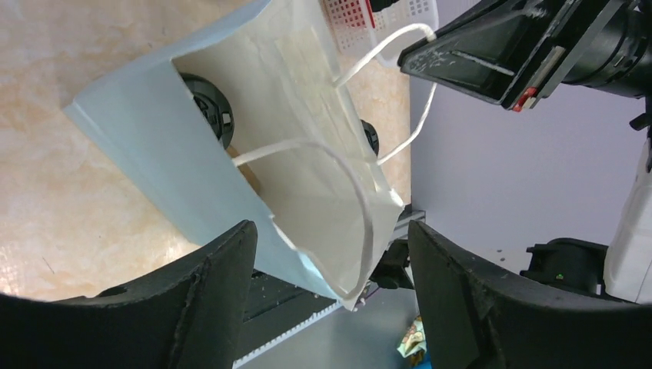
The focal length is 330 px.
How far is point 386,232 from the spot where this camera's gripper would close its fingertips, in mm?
161

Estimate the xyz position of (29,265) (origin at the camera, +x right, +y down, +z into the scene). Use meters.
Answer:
(-0.294, 0.079, 0.320)

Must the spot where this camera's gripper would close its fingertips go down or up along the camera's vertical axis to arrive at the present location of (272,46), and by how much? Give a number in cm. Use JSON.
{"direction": "up", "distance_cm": 12.8}

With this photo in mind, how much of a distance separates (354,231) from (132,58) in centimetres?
31.7

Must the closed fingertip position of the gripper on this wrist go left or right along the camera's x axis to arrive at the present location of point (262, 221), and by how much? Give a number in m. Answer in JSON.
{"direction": "left", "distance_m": 0.047}

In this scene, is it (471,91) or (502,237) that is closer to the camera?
(471,91)

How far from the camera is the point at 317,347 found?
0.629 m

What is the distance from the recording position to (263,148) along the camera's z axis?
1.140 ft

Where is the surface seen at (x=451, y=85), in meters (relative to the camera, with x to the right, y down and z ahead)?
(0.089, -0.073, 0.245)

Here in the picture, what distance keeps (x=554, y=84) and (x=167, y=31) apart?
41.2 cm

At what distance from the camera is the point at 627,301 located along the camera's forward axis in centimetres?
36.6

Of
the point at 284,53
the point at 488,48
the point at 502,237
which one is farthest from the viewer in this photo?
the point at 502,237

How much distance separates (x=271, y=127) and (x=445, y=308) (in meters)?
0.282

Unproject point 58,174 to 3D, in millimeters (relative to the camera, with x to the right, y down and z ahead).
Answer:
(-276, -10, 332)

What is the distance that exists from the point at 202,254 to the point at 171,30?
403mm

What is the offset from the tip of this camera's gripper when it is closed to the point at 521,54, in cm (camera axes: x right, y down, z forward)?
(13.1, -10.9, 7.8)

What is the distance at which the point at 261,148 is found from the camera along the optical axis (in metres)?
0.345

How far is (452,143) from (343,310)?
500 mm

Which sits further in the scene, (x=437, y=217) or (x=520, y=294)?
(x=437, y=217)

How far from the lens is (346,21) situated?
1.880 feet

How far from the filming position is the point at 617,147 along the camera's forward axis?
0.639m

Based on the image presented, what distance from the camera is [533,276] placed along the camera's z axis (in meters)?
0.428

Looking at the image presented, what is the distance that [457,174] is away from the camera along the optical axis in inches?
33.99

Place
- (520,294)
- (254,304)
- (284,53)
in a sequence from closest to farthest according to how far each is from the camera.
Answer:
1. (520,294)
2. (284,53)
3. (254,304)

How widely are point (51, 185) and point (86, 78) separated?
11.6 centimetres

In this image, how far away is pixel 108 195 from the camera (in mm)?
366
